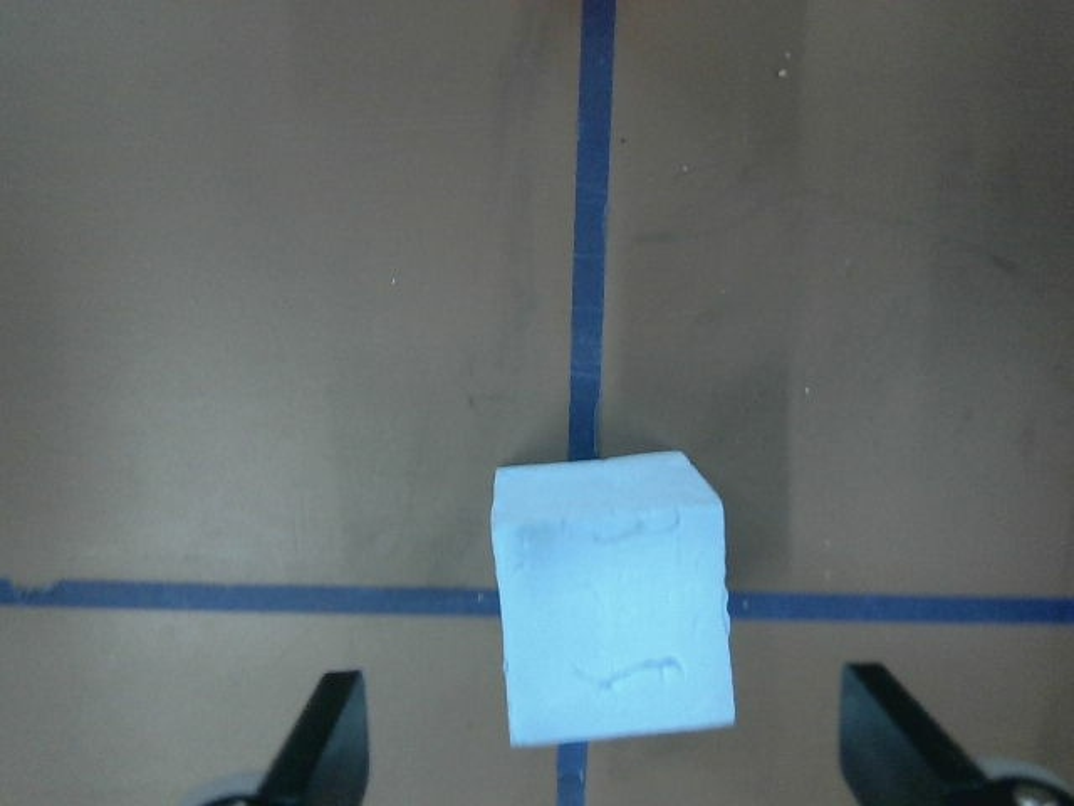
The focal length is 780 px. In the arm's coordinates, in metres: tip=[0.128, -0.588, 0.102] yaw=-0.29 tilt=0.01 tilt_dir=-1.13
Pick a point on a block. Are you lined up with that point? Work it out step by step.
Block: at (611, 598)
Going straight down, the gripper lands at: (586, 614)
Offset right in the picture ≈ 0.007 m
Offset up in the picture ≈ 0.004 m
Picture right, in the arm's axes = (cos(yaw), sin(yaw)) = (cos(-0.29), sin(-0.29)) = (0.958, -0.286)
Picture up, in the arm's axes = (-sin(yaw), cos(yaw)) = (0.286, 0.958)
Move = offset right × picture right + offset up × picture up = 0.007 × (0.958, -0.286) + 0.004 × (0.286, 0.958) = (0.008, 0.002) m
Target = tip + move = (0.128, -0.588) + (0.008, 0.002) = (0.136, -0.586) m
Length of the move = √(0.008² + 0.002²) = 0.008 m
Lined up (within 0.02 m)? 0.008 < 0.02, so yes
